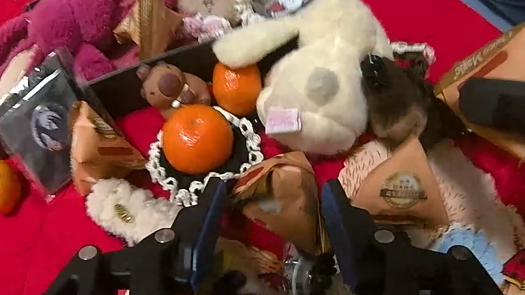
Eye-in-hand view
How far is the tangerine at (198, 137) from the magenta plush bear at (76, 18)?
0.148m
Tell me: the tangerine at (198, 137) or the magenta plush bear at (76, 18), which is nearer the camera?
the tangerine
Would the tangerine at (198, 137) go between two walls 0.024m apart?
no
